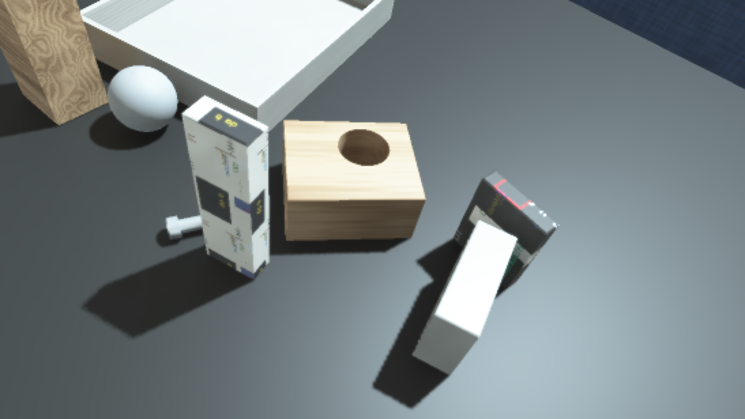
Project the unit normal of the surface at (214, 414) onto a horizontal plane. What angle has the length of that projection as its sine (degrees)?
0

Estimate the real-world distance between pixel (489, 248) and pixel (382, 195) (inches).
2.5

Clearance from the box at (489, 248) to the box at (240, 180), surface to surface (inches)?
3.6

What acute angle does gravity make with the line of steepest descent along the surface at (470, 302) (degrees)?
90

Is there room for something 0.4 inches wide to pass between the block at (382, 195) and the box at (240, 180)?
Yes

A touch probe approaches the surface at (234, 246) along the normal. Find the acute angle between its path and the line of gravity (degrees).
90

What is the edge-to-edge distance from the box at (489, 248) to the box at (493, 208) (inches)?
0.2

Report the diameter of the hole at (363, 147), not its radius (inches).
1.2

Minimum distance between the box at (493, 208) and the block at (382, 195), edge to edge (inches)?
1.0

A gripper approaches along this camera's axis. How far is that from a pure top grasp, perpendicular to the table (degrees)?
40

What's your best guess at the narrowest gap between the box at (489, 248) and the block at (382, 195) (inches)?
1.2

